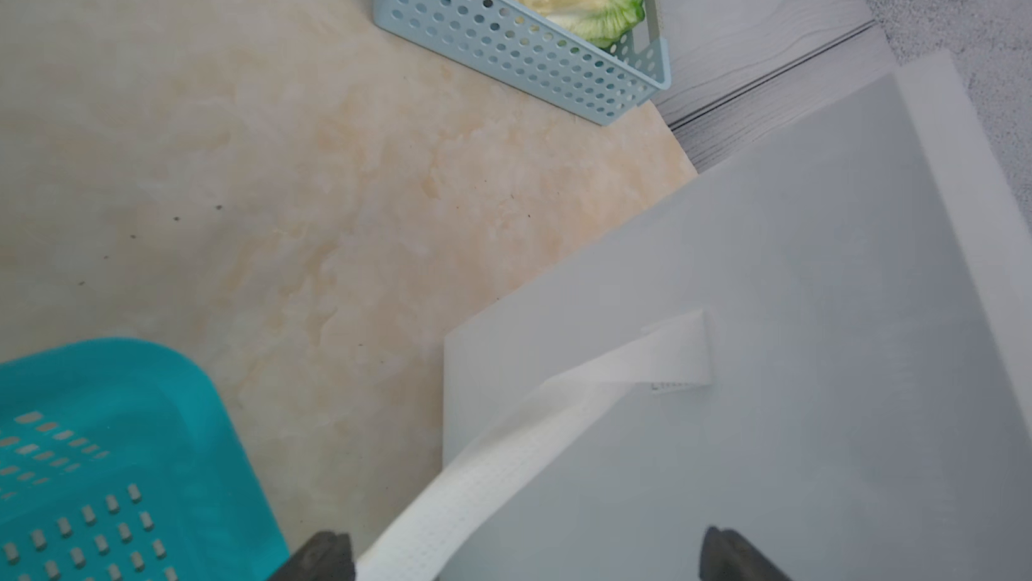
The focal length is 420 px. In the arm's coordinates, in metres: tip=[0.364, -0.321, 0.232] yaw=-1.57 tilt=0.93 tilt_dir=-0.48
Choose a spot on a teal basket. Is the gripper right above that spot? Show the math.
Teal basket: at (85, 525)
Where the gripper would land: (334, 478)
Gap right in the image ≈ -0.112 m
Gap up in the image ≈ -0.015 m
Image right, in the arm's axes = (cos(yaw), sin(yaw)) = (cos(-1.57), sin(-1.57)) = (0.001, -1.000)
Image up, in the arm's axes = (-sin(yaw), cos(yaw)) = (1.000, 0.001)
Move = gap right × image right + gap up × image up = -0.112 × (0.001, -1.000) + (-0.015) × (1.000, 0.001) = (-0.015, 0.112) m
Goal = tip + move = (0.364, -0.321) + (-0.015, 0.112) = (0.349, -0.209) m
Distance to move = √((-0.015)² + 0.112²) = 0.113 m
Lined up (within 0.02 m)? 0.113 ≥ 0.02, so no
